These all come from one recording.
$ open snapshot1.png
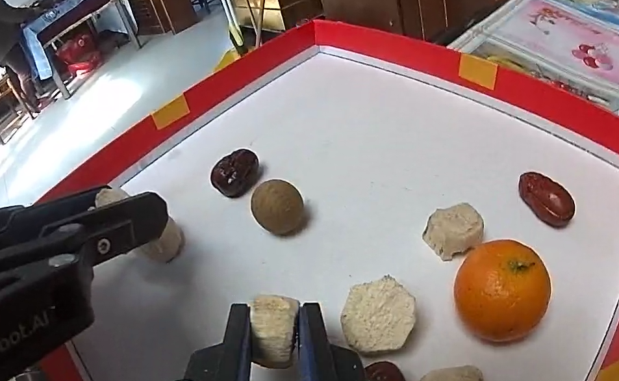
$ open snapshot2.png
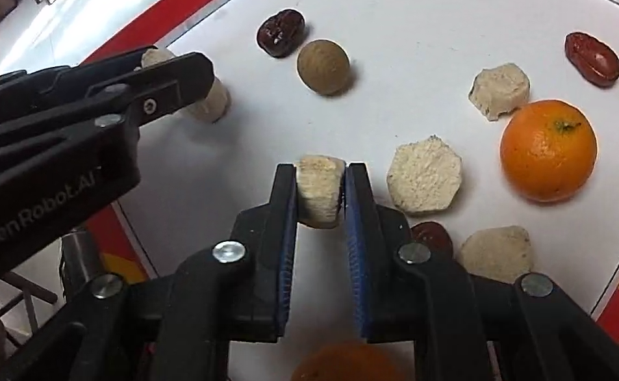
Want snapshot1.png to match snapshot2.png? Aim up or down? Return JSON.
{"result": "down"}
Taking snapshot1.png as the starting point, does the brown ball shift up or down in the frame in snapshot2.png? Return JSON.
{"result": "up"}
